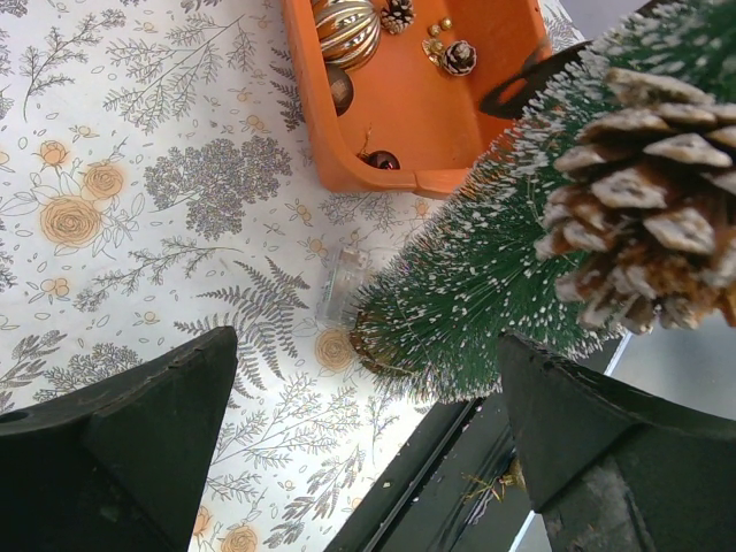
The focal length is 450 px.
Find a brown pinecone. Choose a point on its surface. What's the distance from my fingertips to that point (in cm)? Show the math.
Where the fingertips would meet: pixel (363, 338), depth: about 14.9 cm
Brown pinecone: pixel (648, 206), depth: about 9.3 cm
Ahead = object depth - fingertip depth = 9.3 - 14.9 = -5.6 cm
Right of the fingertips: about 6.0 cm
Down from the fingertips: about -3.5 cm
Straight-line distance = sqrt(ahead^2 + right^2 + down^2) = sqrt((-5.6)^2 + 6.0^2 + (-3.5)^2) = 8.9 cm
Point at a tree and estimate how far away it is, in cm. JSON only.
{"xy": [468, 281], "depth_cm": 20.3}
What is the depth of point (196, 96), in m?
0.403
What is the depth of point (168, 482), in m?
0.099
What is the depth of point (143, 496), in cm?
8.9
